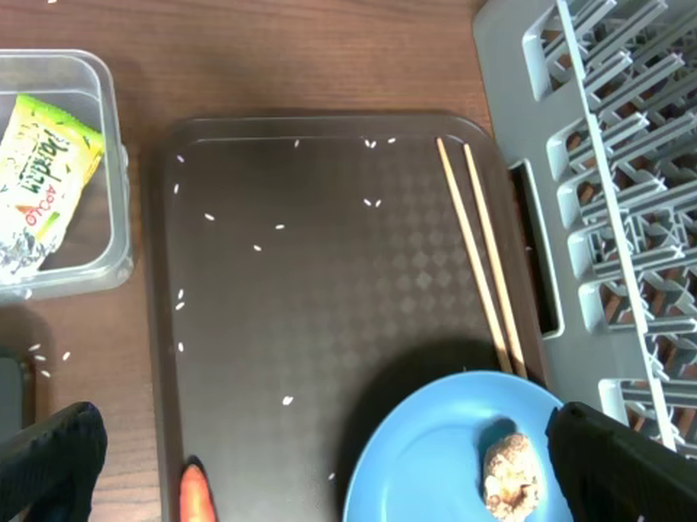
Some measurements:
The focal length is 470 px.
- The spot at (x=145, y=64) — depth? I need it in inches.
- The spot at (x=145, y=64) sits about 14 inches away.
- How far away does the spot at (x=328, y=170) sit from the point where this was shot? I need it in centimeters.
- Roughly 38 centimeters from the viewpoint.
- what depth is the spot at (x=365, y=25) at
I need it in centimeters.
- Its depth is about 43 centimeters.
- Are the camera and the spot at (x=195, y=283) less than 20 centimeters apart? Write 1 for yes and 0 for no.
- 0
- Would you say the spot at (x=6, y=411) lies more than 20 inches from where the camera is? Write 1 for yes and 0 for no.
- 0
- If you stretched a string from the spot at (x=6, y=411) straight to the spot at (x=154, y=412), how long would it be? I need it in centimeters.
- About 9 centimeters.
